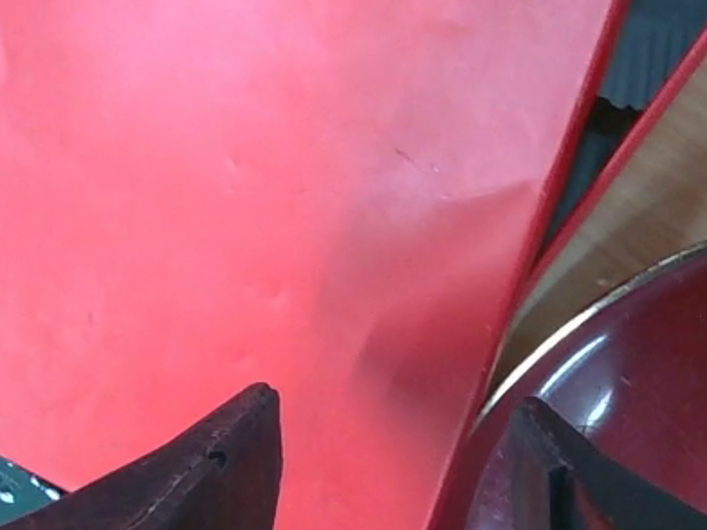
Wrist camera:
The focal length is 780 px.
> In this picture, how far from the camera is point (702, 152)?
Approximately 19.8 centimetres.
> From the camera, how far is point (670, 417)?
It's about 21.7 centimetres away.
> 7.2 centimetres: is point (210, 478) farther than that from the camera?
Yes.
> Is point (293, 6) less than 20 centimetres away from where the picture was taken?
Yes.
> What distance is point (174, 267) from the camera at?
18.6 centimetres, roughly.
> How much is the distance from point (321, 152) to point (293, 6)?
approx 2.9 centimetres
